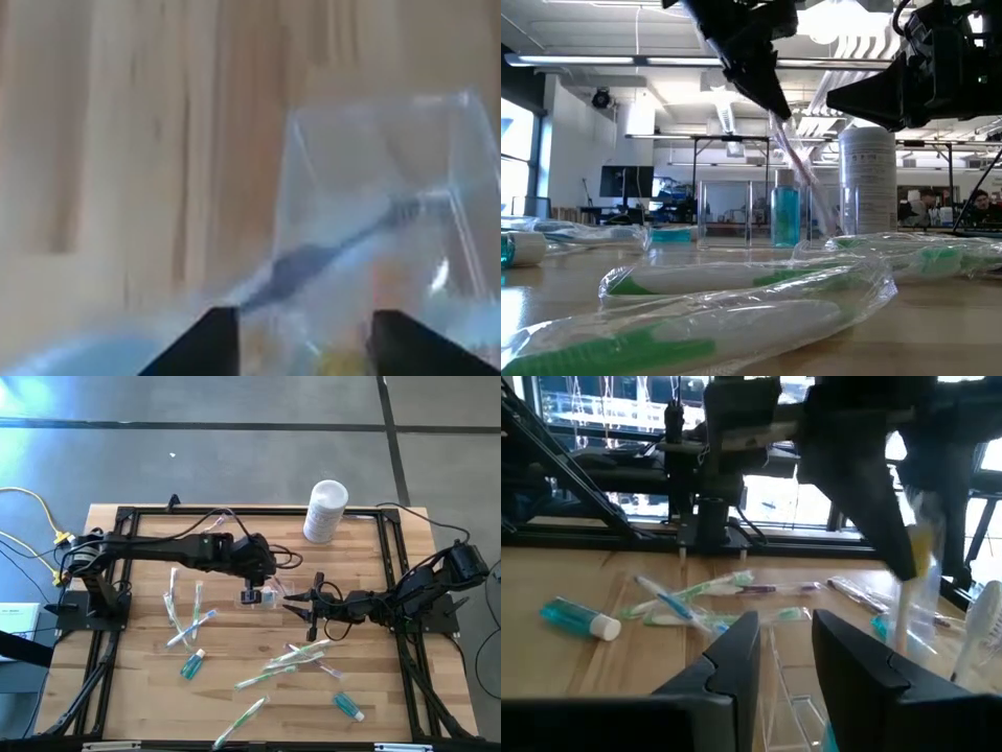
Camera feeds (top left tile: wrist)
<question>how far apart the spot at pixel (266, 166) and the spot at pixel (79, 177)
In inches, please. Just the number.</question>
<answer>3.1</answer>
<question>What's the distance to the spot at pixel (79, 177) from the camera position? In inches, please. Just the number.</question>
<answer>12.1</answer>
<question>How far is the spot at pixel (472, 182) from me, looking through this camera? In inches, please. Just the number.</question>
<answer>10.7</answer>
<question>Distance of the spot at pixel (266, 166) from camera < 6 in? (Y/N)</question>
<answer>N.</answer>
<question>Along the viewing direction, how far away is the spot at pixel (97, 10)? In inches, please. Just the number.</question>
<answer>13.1</answer>
